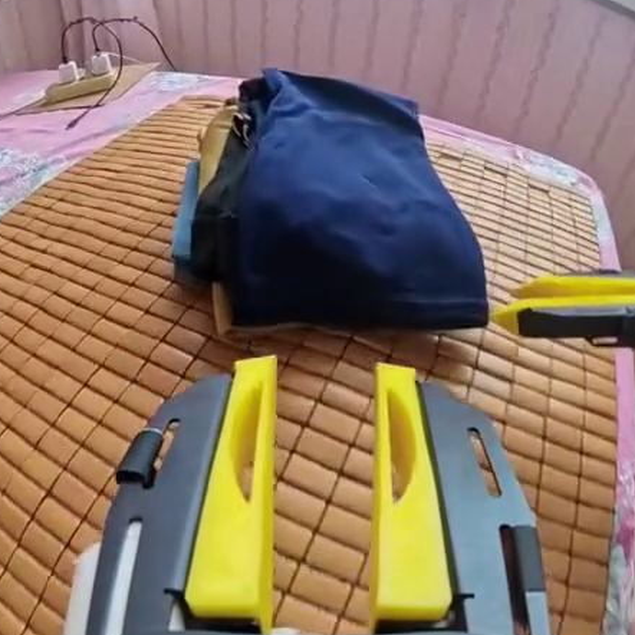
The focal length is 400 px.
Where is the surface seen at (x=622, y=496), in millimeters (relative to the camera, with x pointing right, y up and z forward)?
(304, -170, 305)

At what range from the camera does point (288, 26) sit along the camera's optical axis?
1261 millimetres

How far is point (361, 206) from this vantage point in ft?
1.206

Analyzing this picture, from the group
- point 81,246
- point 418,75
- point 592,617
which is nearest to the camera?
point 592,617

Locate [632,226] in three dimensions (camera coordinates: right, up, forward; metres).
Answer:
(1.162, 0.368, 1.215)

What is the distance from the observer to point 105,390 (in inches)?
13.72

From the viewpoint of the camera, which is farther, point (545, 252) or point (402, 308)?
point (545, 252)

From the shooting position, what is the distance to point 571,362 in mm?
396

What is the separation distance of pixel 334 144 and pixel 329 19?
1.142 m

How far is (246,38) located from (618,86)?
51.19 inches

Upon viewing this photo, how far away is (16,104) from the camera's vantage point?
2.915 ft

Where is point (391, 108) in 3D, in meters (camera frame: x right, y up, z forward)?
(0.097, 0.282, 0.503)

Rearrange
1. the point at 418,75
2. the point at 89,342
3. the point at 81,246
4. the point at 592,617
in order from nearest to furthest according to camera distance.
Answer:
the point at 592,617 → the point at 89,342 → the point at 81,246 → the point at 418,75

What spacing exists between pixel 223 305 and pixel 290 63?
135.3cm

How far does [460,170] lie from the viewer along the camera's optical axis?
0.653m

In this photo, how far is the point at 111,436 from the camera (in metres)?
0.319

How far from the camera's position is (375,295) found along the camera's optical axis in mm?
358

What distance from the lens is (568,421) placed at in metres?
0.348

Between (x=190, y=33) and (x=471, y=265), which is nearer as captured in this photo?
(x=471, y=265)

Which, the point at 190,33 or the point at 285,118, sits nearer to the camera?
the point at 285,118

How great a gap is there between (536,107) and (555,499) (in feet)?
4.267

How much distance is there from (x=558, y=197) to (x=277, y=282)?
57.0 centimetres

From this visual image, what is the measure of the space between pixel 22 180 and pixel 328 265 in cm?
64.4
